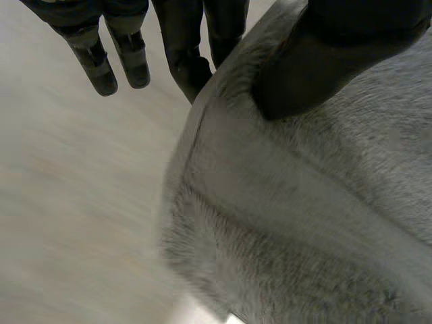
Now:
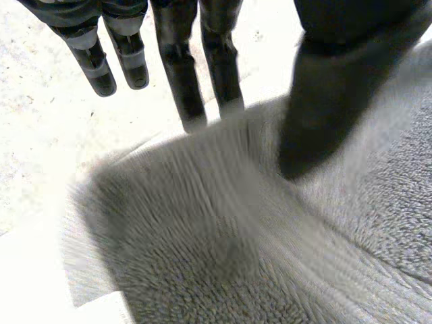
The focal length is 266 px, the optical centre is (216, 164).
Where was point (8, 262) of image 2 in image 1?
out of view
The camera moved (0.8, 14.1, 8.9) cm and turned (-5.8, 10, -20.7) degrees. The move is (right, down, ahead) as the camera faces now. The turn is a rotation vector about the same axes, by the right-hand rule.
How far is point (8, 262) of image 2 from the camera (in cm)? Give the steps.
Match in image 1: out of view, so can't triangulate
Depth ≈ 33.4 cm
